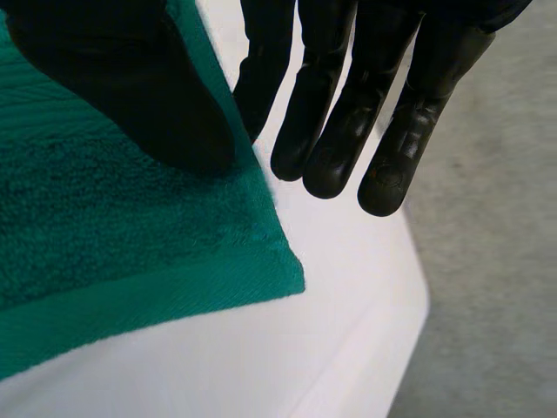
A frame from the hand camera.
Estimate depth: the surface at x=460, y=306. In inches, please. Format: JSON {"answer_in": 24.6}
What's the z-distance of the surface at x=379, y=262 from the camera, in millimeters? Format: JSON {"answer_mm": 501}
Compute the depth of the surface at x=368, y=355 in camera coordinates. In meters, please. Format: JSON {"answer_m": 0.409}
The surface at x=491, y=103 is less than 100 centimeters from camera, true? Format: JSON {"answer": true}
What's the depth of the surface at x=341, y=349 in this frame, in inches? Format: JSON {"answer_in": 14.4}
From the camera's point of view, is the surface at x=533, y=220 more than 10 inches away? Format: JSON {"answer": true}
